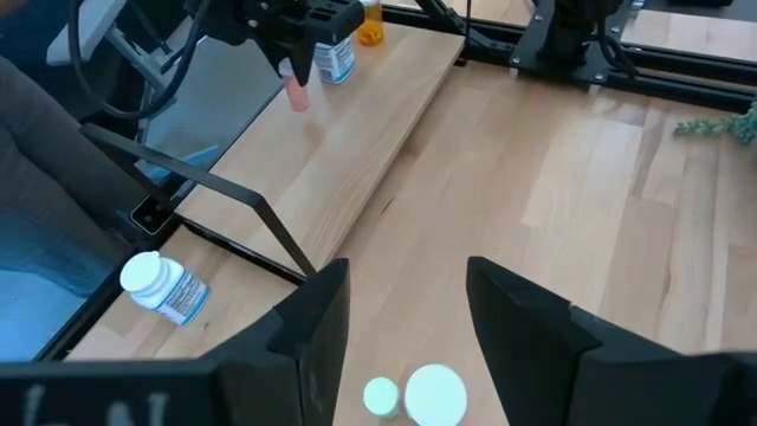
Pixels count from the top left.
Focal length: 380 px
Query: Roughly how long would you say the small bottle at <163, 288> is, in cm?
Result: close to 8.8 cm
